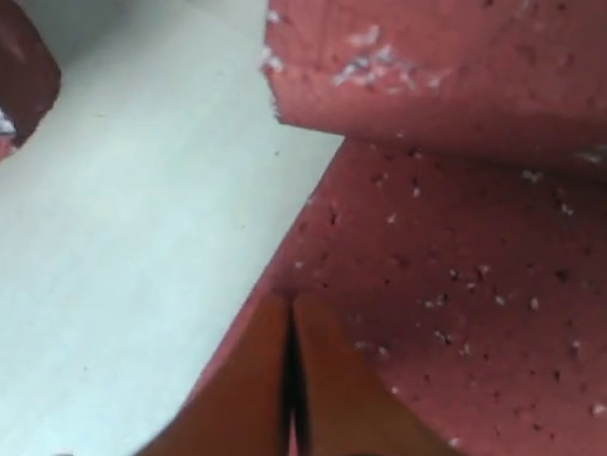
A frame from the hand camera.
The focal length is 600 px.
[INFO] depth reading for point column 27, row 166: 0.176 metres
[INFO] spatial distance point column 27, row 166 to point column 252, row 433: 0.135 metres
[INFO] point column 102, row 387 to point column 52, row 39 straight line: 0.104 metres
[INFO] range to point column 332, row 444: 0.070 metres
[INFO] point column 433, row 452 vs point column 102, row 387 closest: point column 433, row 452
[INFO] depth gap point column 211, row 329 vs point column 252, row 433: 0.104 metres
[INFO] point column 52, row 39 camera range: 0.177 metres
